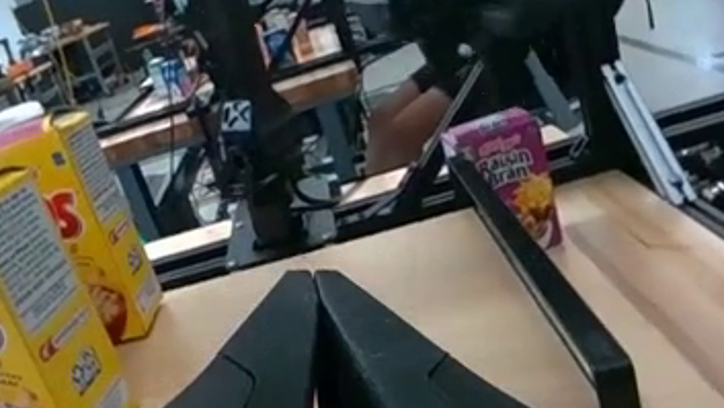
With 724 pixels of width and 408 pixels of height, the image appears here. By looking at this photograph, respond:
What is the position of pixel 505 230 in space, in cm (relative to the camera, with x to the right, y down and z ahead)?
(5.8, 1.1, 28.9)

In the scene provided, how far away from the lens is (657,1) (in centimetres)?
426.2

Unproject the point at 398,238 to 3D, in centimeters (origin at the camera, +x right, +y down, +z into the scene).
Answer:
(1.9, 2.0, 38.5)

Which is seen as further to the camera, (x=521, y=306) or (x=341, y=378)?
(x=521, y=306)

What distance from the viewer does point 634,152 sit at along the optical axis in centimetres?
72.8

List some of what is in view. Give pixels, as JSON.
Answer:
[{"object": "pink box", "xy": [505, 175]}]

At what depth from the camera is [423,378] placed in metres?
0.071

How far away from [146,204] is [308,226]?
4.294 feet

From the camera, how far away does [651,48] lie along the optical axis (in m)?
3.953

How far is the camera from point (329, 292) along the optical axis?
9.6cm

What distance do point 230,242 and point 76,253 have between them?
44.2cm

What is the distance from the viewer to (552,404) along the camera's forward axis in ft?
0.777

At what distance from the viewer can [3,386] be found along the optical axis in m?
0.244

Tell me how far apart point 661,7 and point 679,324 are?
13.761 ft

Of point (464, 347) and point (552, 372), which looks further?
point (464, 347)

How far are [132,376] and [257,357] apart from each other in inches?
10.87

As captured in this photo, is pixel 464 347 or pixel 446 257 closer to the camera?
pixel 464 347

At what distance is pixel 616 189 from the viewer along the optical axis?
708mm
